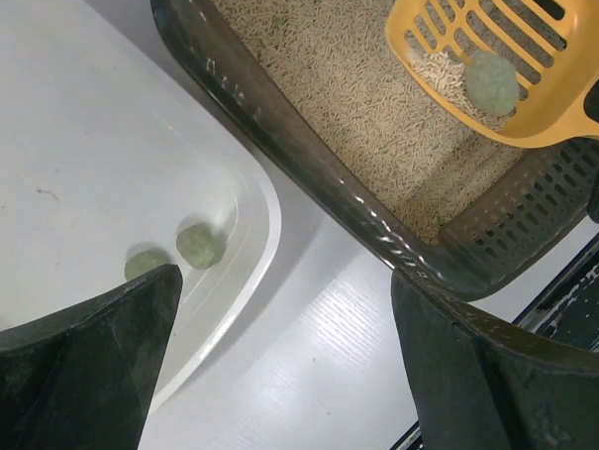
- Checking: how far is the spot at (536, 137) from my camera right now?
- Roughly 19.9 cm
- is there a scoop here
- Yes
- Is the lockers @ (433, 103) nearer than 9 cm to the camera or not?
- I can't see the lockers here.
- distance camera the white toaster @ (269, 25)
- No white toaster in view, so I can't say.
